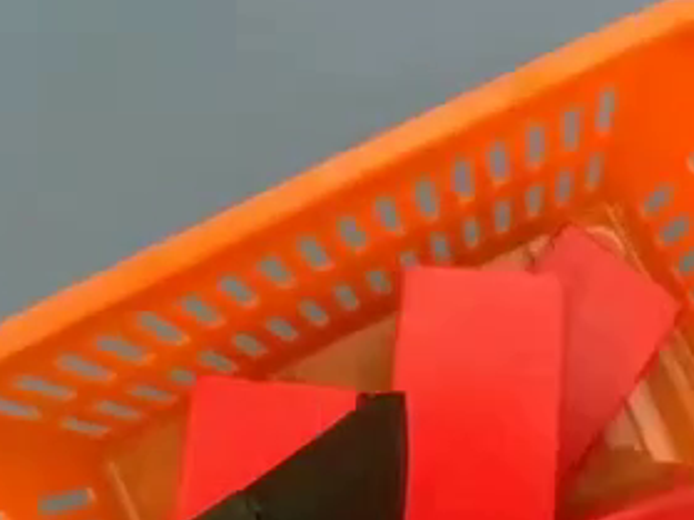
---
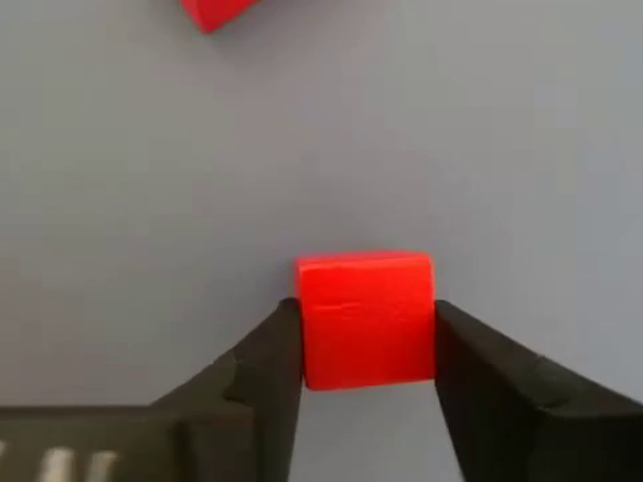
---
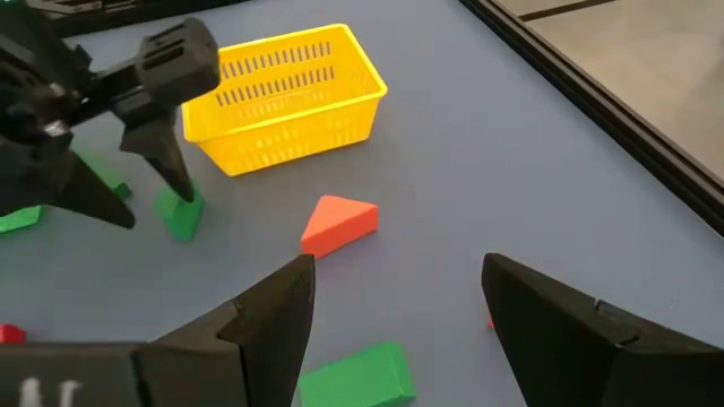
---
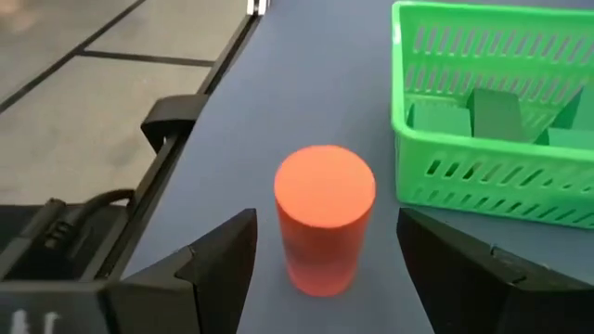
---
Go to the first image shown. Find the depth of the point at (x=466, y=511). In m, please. 0.13 metres
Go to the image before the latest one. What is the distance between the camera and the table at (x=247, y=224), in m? 0.28 metres
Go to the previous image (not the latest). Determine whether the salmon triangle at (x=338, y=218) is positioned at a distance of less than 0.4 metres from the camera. Yes
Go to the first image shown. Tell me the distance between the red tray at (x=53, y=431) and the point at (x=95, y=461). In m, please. 0.02 metres
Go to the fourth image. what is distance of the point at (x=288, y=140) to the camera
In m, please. 0.18 metres
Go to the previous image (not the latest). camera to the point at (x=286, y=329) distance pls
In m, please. 0.08 metres
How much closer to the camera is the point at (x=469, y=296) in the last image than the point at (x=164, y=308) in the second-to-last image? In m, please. 0.17 metres
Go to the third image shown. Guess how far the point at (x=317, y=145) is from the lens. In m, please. 0.31 metres
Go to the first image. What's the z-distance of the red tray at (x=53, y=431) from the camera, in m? 0.15 metres
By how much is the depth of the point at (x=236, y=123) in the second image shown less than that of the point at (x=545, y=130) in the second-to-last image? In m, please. 0.21 metres
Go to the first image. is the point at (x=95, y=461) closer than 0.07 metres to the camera No
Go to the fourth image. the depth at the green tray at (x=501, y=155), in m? 0.10 metres
